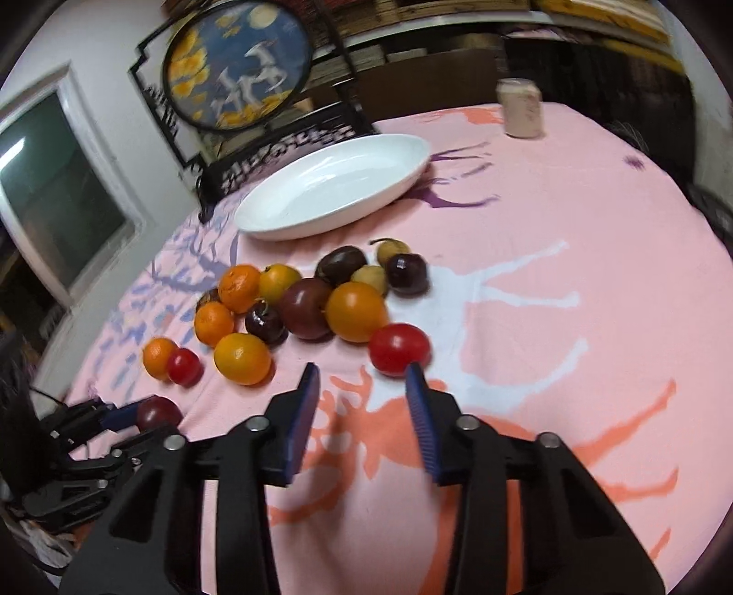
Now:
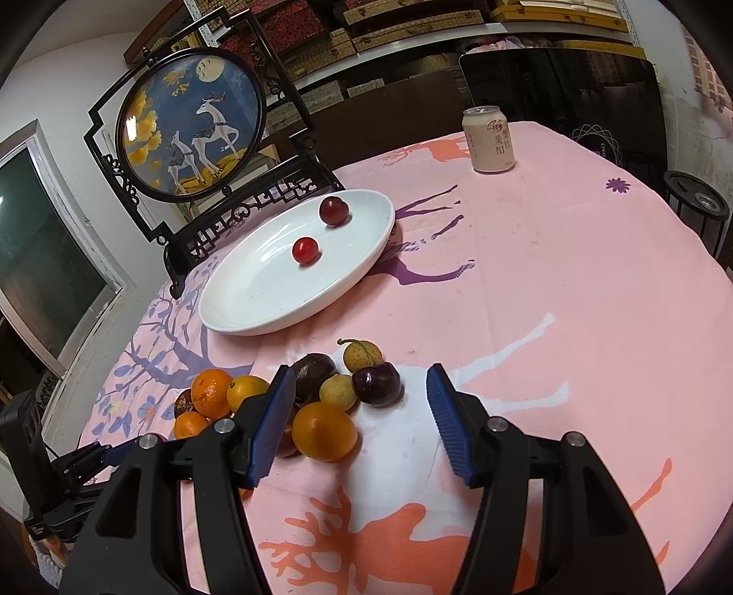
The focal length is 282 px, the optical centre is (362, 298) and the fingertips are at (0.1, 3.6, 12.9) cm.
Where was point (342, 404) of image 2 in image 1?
[373, 287]
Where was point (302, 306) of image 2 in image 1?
[338, 210]
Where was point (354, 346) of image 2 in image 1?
[387, 243]
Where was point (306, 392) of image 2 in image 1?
[339, 276]
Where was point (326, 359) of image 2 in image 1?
[360, 252]
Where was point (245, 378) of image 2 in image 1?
[280, 266]
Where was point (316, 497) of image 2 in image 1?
[337, 375]
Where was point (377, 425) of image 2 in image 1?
[404, 311]
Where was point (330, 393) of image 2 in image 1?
[362, 278]
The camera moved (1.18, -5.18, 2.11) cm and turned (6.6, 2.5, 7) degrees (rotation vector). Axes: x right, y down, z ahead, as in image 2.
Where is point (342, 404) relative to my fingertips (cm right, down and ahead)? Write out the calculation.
Match in image 1: (373, 287)
Lens distortion: small
With the camera's turn undone = (373, 287) rotated by (-6.6, -2.5, -7) degrees = (361, 319)
Disparity in y = 319 − 404 = -85 px
Pixels from centre = 319 − 298 = 21 px
Depth = (focal length × move down − pixels from centre × move ahead) ÷ disparity = (282 × (-5.18) − 21 × 2.11) ÷ (-85) = (-1460.76 − 44.31) ÷ (-85) = -1505.07 ÷ (-85) = 17.7 cm
Right of the camera ≈ -1.3 cm
Down from the camera ≈ 7.0 cm
From the fingertips = (right, down, depth) − fingertips = (-1.3, 7.0, 17.7) − (0.1, 3.6, 12.9) = (-1.4, 3.4, 4.8) cm
Would the fingertips close on that exact spot? no
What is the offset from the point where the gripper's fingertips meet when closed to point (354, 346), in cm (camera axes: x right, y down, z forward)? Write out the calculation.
Match in image 1: (387, 243)
Lens distortion: small
With the camera's turn undone = (387, 243) rotated by (-6.6, -2.5, -7) degrees = (370, 274)
Disparity in y = 274 − 346 = -72 px
Pixels from centre = 274 − 298 = -24 px
Depth = (focal length × move down − pixels from centre × move ahead) ÷ disparity = (282 × (-5.18) − (-24) × 2.11) ÷ (-72) = (-1460.76 − (-50.64)) ÷ (-72) = -1410.12 ÷ (-72) = 19.6 cm
Right of the camera = (x − centre x) × depth ÷ focal length = (354 − 362) × 19.6 ÷ 282 = -0.6 cm
Down from the camera = (y − centre y) × depth ÷ focal length = (346 − 298) × 19.6 ÷ 282 = 3.3 cm
From the fingertips = (right, down, depth) − fingertips = (-0.6, 3.3, 19.6) − (0.1, 3.6, 12.9) = (-0.7, -0.3, 6.7) cm
Would the fingertips close on that exact spot? no
